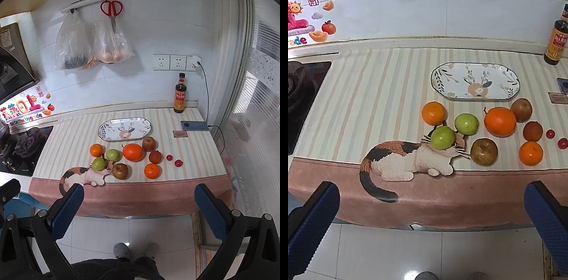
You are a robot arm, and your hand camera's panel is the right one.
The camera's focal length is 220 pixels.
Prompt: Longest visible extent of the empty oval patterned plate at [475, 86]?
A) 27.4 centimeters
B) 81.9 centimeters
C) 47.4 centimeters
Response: A)

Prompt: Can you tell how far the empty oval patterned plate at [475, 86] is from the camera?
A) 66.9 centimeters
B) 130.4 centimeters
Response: A)

